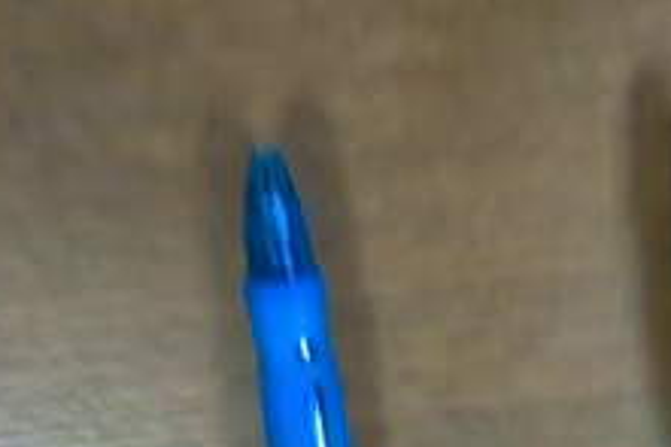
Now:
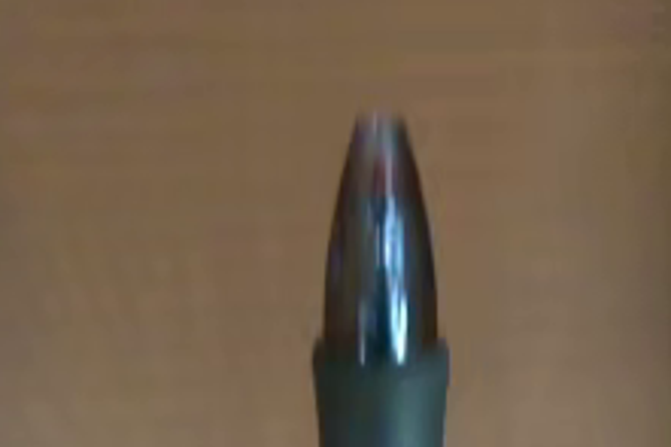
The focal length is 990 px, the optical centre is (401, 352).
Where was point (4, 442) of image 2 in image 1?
out of view
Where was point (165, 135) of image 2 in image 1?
out of view
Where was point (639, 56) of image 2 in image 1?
out of view
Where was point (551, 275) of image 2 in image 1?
out of view
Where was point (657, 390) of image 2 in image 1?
out of view
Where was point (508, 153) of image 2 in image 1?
out of view
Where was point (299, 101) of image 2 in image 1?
out of view
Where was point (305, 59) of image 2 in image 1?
out of view
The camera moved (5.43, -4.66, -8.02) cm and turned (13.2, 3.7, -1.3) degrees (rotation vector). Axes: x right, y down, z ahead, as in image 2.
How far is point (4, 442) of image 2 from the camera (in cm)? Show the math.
Match in image 1: out of view, so can't triangulate
Depth: about 21.3 cm
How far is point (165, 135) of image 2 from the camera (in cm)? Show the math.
Match in image 1: out of view, so can't triangulate
Depth: about 20.4 cm
